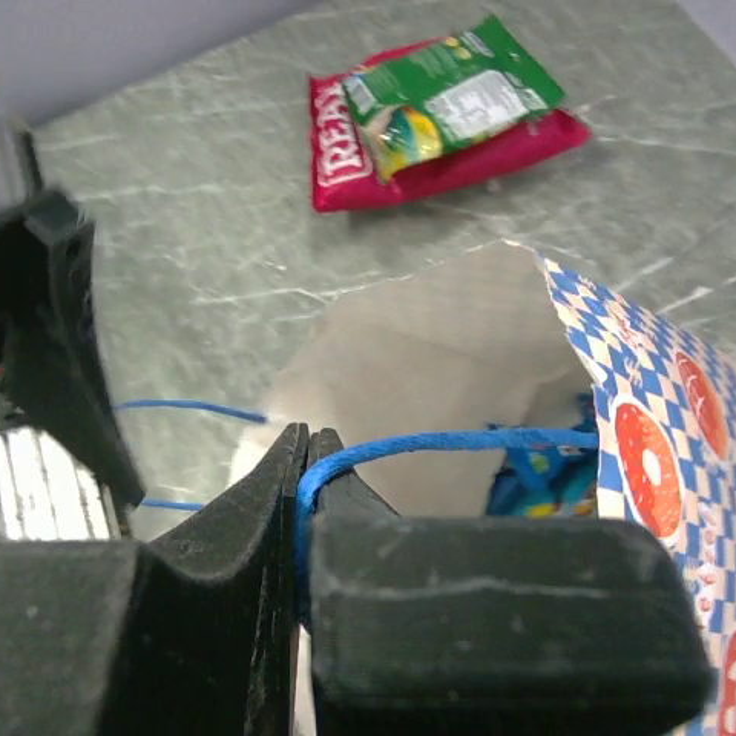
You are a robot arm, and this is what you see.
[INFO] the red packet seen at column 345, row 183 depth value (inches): 21.4
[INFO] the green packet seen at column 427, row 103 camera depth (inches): 20.9
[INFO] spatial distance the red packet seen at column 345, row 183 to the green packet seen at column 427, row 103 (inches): 3.9
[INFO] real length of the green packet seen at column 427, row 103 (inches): 6.7
